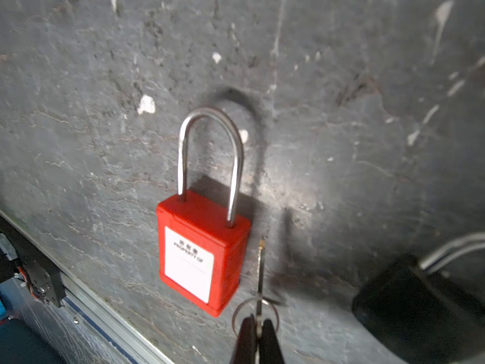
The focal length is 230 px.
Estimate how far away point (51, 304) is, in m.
0.330
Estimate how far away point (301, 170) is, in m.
0.083
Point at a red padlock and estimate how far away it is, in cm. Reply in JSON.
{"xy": [201, 250], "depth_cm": 9.4}
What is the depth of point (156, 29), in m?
0.090
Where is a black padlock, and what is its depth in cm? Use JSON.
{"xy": [430, 313], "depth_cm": 6.8}
